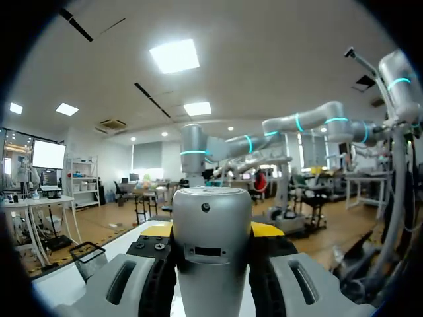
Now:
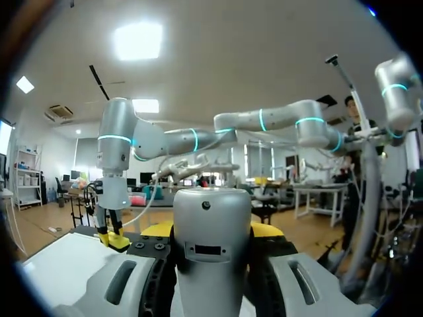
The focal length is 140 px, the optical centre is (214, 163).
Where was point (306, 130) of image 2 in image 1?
[332, 129]
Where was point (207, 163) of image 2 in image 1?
[262, 157]
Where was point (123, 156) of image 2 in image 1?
[202, 163]
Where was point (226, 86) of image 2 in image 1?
[269, 81]
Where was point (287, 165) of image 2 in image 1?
[340, 153]
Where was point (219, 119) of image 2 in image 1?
[266, 125]
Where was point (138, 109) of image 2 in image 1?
[191, 113]
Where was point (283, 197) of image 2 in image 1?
[337, 187]
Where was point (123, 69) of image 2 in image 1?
[168, 80]
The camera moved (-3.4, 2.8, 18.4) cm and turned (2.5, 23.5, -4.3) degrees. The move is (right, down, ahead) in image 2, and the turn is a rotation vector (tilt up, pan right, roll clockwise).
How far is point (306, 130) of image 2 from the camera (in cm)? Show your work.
Match in image 1: (332, 129)
Lens distortion: too large to triangulate
Depth: about 42.6 cm
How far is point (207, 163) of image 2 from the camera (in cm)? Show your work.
Match in image 1: (262, 157)
Lens distortion: small
With the camera's turn undone = (262, 157) rotated by (-2.5, -23.5, 4.3) degrees = (203, 165)
Shift in x = 203 - 207 = -4 px, too small to triangulate
Depth: about 146.8 cm
